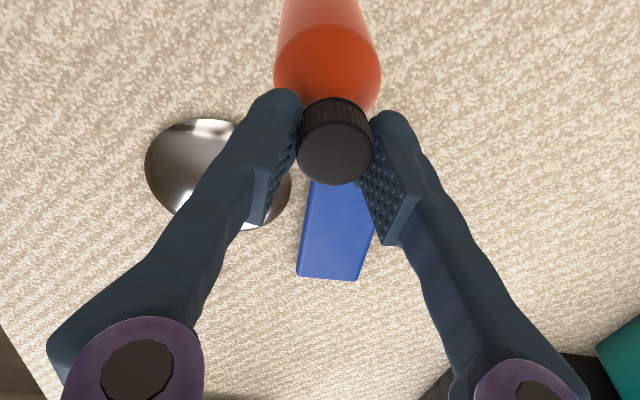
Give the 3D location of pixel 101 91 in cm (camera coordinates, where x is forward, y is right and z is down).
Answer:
(37.8, -21.8, -10.8)

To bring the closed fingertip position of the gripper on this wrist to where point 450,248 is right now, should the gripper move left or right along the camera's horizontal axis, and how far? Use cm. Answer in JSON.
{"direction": "right", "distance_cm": 2.9}

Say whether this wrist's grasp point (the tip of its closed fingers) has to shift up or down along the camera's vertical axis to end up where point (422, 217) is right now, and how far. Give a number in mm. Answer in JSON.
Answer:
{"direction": "down", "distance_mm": 27}

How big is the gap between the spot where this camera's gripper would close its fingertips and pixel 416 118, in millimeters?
288

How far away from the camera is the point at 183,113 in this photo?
39.4 centimetres

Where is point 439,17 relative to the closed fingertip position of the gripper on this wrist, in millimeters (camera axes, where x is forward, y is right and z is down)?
(198, 101, -138)

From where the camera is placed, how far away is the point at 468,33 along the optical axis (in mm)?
340

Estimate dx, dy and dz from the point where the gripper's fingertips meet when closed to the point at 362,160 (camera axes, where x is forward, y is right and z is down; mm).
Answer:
(-18, 10, 10)

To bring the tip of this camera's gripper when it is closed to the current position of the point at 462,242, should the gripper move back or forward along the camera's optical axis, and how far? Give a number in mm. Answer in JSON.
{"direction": "back", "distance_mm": 39}

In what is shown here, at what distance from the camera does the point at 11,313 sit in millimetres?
644

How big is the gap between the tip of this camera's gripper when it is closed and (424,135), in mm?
302

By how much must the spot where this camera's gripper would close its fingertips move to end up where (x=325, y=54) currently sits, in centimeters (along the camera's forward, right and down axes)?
(-0.2, -0.1, -2.9)

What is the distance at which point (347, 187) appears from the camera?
423 millimetres

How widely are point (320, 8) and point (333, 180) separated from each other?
0.258 ft

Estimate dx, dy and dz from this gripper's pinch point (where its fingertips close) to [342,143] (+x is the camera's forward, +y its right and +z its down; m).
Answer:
(-0.023, 0.003, 0.006)

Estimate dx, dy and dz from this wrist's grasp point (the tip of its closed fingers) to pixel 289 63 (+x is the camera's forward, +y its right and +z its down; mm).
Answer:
(4, -14, -28)

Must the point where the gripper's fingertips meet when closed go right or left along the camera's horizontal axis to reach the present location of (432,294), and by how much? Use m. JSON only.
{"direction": "right", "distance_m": 0.025}

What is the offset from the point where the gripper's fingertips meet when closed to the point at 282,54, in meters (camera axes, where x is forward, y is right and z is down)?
(0.008, -0.017, -0.032)

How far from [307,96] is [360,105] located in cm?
1.9
